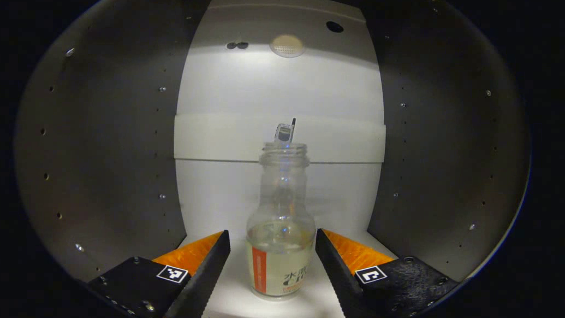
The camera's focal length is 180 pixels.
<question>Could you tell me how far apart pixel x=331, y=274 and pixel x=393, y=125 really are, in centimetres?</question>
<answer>24.9 cm</answer>
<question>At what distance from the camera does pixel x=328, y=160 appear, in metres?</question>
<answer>0.251 m</answer>
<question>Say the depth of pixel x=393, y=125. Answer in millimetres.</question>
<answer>232 mm</answer>
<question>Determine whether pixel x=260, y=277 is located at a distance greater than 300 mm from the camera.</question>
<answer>no</answer>
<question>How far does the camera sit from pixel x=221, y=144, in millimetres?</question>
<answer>230 mm</answer>
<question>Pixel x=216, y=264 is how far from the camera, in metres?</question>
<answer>0.099 m</answer>
